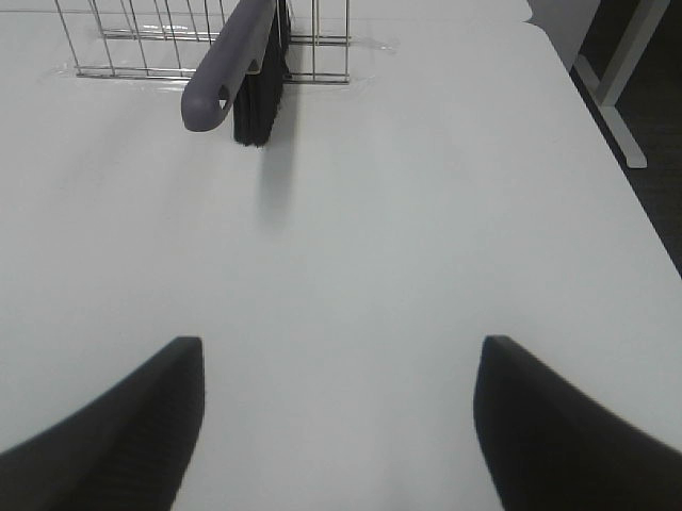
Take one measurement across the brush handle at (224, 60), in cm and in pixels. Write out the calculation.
Real size ≈ 2.9 cm
Edges: (209, 51), (245, 73)
Apparent size = √((245 - 209)² + (73 - 51)²) = 42 px
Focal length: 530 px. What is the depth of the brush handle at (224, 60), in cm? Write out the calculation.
Depth = focal length × real size / apparent size = 530 × 2.9 / 42 = 36.6 cm
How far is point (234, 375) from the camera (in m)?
0.368
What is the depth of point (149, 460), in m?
0.088
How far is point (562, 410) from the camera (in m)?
0.087
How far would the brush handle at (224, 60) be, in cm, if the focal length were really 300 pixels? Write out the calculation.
Depth = focal length × real size / apparent size = 300 × 2.9 / 42 = 20.7 cm
